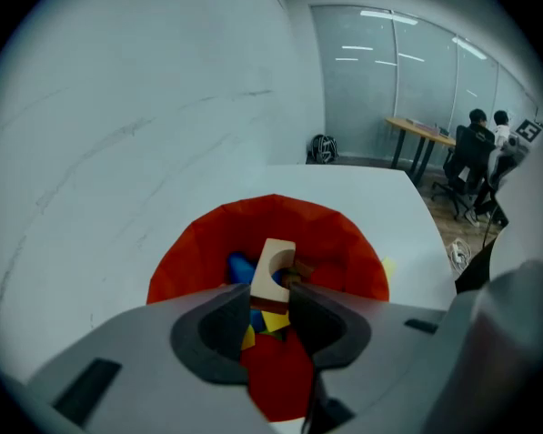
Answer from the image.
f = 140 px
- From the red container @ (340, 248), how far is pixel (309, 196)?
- Straight line: 318 mm.
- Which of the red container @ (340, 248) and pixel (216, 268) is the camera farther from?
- Pixel (216, 268) is the more distant one.
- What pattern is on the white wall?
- Grey marble-like veins
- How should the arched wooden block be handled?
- Grip its sides firmly and lift straight up.
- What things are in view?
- A gripper, toy blocks, a red fabric container, a white table, a wooden desk, a black-and-white bag and people on office chairs.
